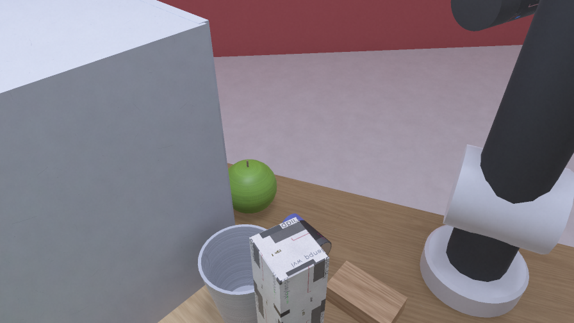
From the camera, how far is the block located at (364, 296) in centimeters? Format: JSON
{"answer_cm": 43.0}
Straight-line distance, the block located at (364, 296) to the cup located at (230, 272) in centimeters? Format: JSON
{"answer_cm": 14.6}
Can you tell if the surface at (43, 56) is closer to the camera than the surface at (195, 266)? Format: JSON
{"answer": true}
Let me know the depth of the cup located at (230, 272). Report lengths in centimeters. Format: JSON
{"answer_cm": 44.6}
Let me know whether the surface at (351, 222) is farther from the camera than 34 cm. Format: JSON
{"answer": true}
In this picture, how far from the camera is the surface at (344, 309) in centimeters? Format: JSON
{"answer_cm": 43.9}
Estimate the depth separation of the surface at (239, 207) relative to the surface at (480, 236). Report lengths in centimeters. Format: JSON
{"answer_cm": 13.0}
